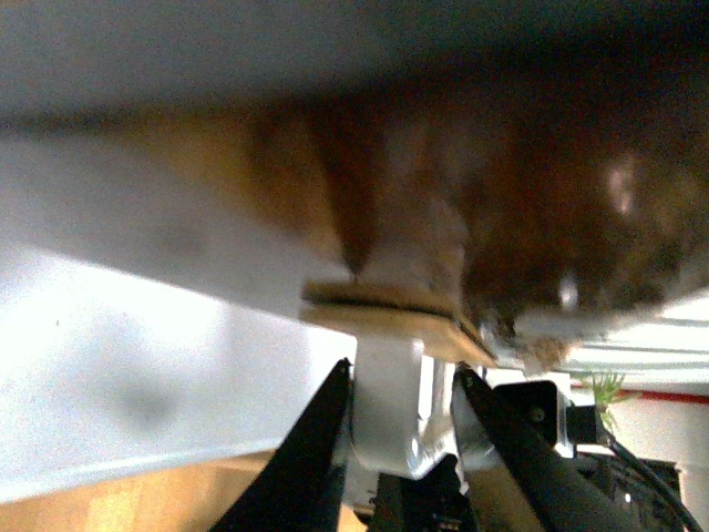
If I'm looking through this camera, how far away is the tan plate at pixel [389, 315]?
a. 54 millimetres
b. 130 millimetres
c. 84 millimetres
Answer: c. 84 millimetres
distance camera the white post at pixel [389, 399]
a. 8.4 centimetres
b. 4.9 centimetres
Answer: a. 8.4 centimetres
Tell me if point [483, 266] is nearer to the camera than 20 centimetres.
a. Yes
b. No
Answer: a. Yes
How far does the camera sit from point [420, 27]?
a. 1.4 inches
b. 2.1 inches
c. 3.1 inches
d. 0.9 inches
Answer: a. 1.4 inches
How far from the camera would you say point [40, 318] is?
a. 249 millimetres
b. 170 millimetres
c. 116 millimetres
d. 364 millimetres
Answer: b. 170 millimetres
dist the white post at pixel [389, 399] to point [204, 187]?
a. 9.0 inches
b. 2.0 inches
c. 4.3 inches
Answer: b. 2.0 inches
